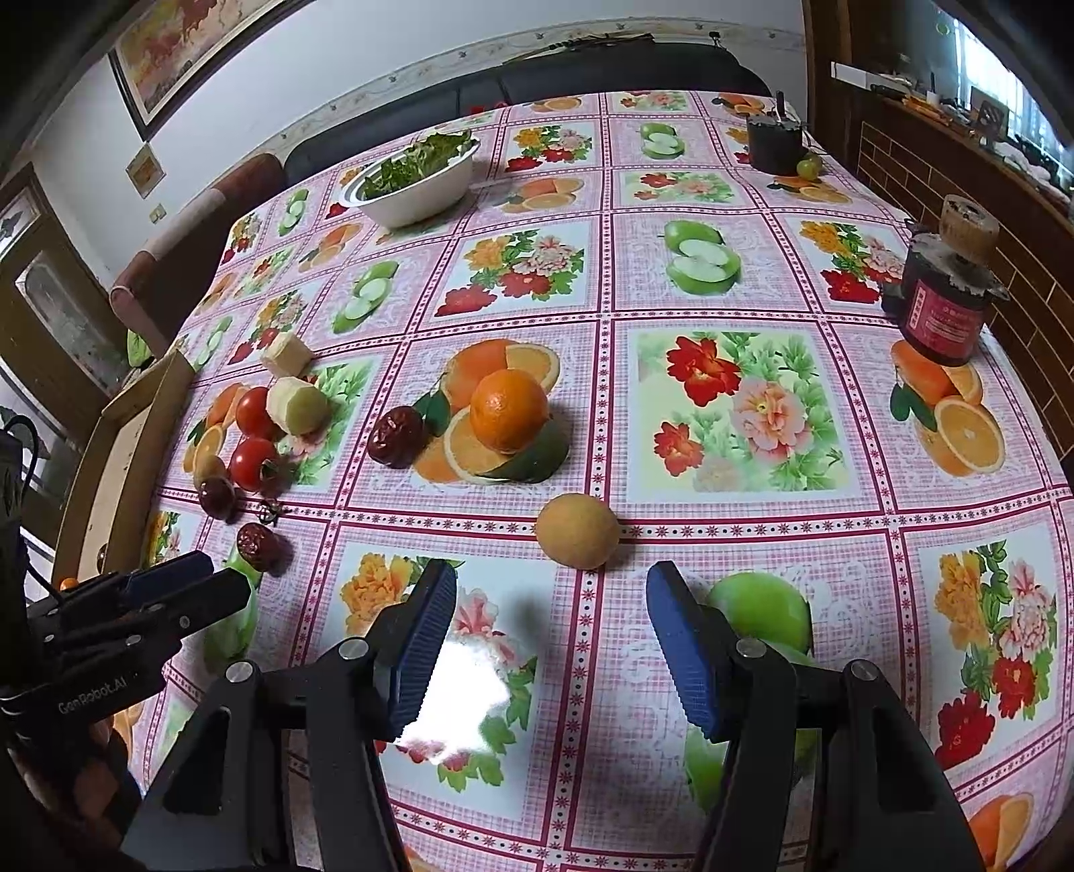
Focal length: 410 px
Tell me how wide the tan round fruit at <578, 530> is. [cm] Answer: around 2.9 cm
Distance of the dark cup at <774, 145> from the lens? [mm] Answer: around 260 mm
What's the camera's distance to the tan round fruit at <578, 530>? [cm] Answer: around 13.3 cm
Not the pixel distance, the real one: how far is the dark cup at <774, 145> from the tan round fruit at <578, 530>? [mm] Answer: around 403 mm
